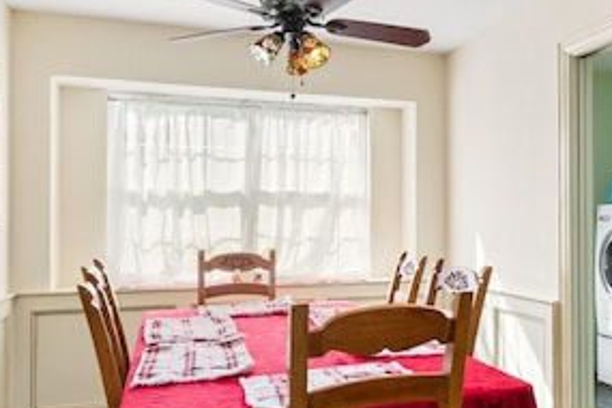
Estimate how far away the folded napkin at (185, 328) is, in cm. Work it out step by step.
Opposite edges: (142, 331), (237, 327)
True span ≈ 38.2 cm
Span in pixels = sqrt((237 - 142)^2 + (331 - 327)^2) = 95 px
Focal length ≈ 600 px
Depth = focal length * true span / span in pixels = 600 * 38.2 / 95 = 241.3 cm
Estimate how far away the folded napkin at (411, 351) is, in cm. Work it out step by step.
Opposite edges: (378, 353), (446, 347)
True span ≈ 22.9 cm
Span in pixels = sqrt((446 - 378)^2 + (353 - 347)^2) = 68 px
Depth = focal length * true span / span in pixels = 600 * 22.9 / 68 = 202.1 cm
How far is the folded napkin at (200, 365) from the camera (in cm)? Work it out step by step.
Opposite edges: (132, 372), (254, 359)
True span ≈ 38.2 cm
Span in pixels = sqrt((254 - 132)^2 + (372 - 359)^2) = 123 px
Depth = focal length * true span / span in pixels = 600 * 38.2 / 123 = 186.3 cm
